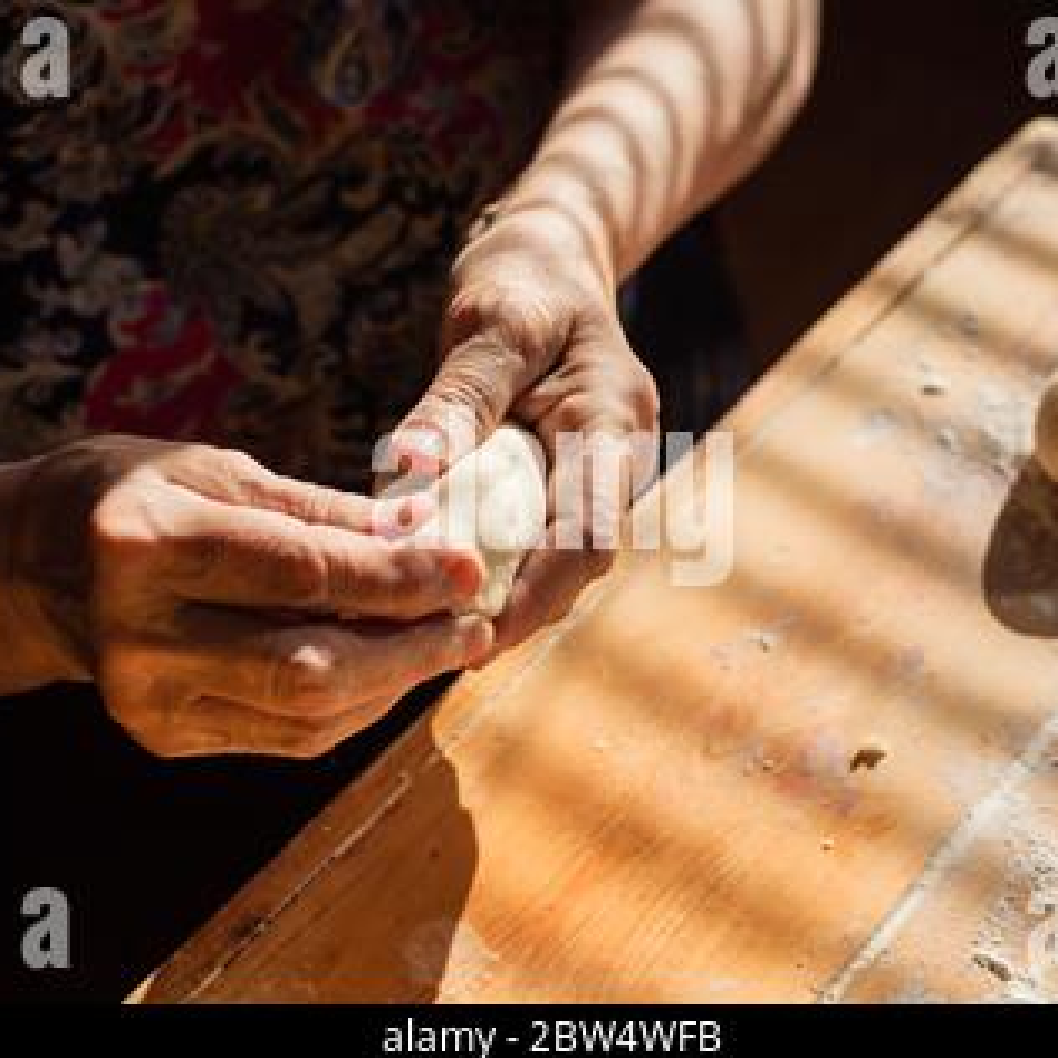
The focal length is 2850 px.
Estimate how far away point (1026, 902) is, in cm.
83.8
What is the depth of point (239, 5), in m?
0.933
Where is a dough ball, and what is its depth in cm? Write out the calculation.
Pixel: (493, 510)
Edge pixels: (480, 611), (507, 426)
Size in the image = sqrt((507 - 480)^2 + (611 - 426)^2) = 187 px
Physical size: about 5.5 cm
Depth = focal length * physical size / size in the image = 2850 * 5.5 / 187 = 83.8 cm
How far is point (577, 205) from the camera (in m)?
0.937
